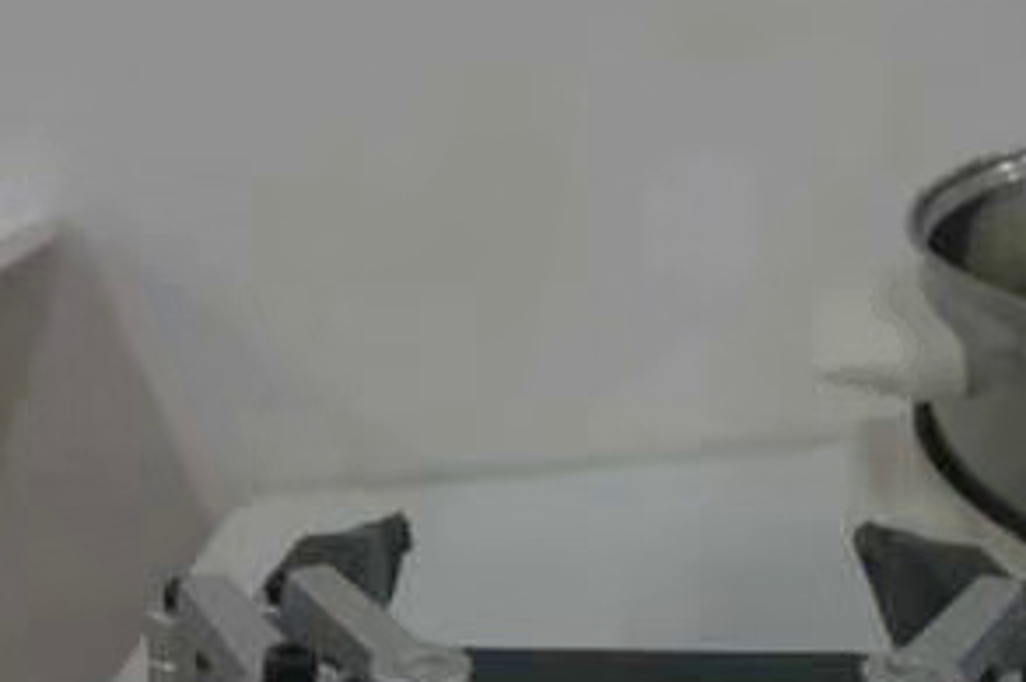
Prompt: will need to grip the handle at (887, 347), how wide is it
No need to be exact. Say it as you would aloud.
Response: Five centimetres

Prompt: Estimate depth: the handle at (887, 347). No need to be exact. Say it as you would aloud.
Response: Thirty-six centimetres

